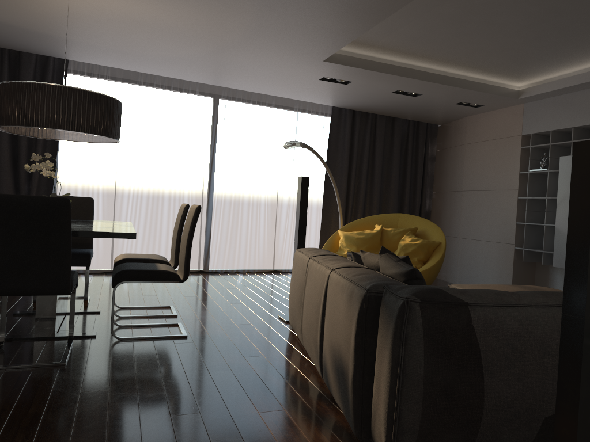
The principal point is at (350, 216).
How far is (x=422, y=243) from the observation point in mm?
5839

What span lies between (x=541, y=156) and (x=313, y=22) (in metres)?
3.63

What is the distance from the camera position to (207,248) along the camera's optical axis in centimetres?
702

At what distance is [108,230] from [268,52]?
8.15 ft

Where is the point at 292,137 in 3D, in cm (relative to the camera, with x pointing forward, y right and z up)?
(758, -87, 118)

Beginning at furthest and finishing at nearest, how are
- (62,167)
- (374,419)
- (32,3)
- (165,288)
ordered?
(62,167) → (165,288) → (32,3) → (374,419)

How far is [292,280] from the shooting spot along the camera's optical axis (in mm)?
3958

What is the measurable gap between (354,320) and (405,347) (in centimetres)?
39

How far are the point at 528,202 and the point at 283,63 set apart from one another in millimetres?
3404

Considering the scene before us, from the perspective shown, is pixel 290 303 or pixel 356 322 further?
pixel 290 303

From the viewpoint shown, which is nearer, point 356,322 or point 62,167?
point 356,322

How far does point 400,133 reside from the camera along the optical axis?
8.08 metres

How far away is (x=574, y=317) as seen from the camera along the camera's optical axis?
1665mm

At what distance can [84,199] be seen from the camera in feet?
15.9

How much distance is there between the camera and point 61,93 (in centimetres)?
343

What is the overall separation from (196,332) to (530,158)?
4495 millimetres

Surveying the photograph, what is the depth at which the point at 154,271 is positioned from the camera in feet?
11.7

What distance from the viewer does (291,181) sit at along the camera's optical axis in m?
7.56

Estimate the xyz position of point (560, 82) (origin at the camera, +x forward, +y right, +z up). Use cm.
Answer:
(564, 234, 149)

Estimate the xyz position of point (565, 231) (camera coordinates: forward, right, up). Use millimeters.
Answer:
(5734, 2430, -171)

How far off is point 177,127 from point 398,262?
5.09m

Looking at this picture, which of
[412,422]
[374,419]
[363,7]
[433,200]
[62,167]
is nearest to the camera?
[412,422]

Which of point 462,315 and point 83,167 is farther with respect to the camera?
point 83,167
